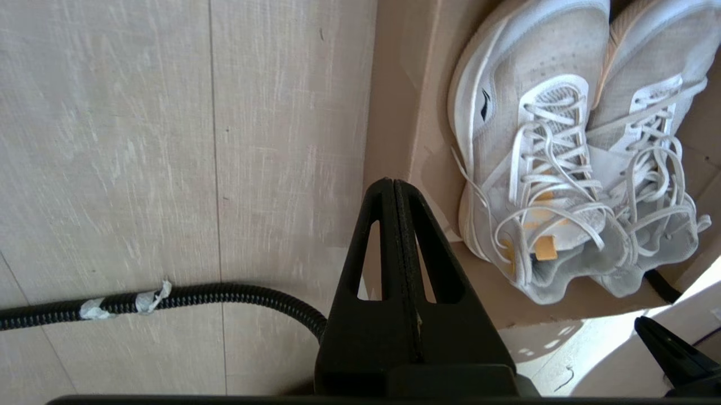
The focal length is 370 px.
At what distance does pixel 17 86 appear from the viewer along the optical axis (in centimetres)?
27.6

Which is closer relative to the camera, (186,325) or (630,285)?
(630,285)

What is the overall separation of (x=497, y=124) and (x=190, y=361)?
1.729 ft

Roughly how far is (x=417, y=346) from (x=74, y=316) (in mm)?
496

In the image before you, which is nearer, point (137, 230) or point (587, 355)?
point (137, 230)

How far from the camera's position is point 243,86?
31.0 cm

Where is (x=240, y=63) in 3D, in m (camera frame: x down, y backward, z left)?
(-0.119, -0.299, 0.101)

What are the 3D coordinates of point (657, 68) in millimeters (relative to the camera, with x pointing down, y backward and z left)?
(-101, -262, -215)

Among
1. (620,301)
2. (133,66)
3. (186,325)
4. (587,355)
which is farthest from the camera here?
(587,355)

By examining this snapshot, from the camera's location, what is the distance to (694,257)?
34.5 centimetres

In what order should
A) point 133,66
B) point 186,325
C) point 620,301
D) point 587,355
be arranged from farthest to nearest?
point 587,355 > point 186,325 > point 620,301 > point 133,66

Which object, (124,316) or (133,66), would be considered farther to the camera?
(124,316)

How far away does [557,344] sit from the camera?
25.91 inches

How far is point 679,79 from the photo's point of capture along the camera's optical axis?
264mm

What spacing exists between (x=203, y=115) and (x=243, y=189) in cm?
8.5

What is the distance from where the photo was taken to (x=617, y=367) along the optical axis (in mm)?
744

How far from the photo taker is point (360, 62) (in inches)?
12.44

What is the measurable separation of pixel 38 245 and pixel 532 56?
48.9 cm

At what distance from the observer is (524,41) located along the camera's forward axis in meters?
0.248

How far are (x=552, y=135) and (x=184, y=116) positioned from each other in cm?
30.5

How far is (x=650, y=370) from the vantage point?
30.40 inches

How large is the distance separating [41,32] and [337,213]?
0.289 m

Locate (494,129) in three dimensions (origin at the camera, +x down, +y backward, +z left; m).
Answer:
(-0.060, -0.281, -0.103)
